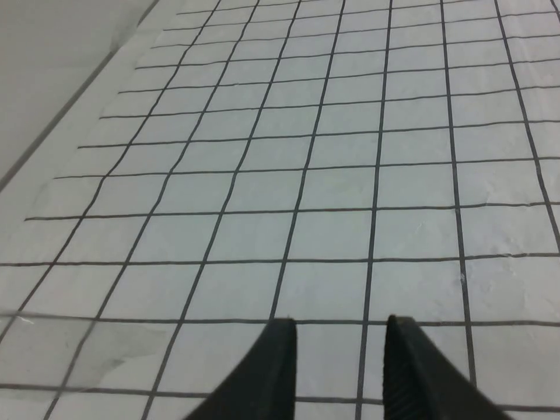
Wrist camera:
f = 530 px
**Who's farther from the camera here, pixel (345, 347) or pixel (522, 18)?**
Pixel (522, 18), by depth.

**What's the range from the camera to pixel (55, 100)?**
505 mm from the camera.

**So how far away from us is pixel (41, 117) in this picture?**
485 mm, roughly.

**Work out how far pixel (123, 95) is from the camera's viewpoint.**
Estimated at 488 mm.

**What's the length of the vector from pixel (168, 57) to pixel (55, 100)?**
112 mm

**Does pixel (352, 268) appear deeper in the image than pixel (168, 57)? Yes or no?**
no

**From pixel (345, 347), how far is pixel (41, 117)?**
roughly 368 mm

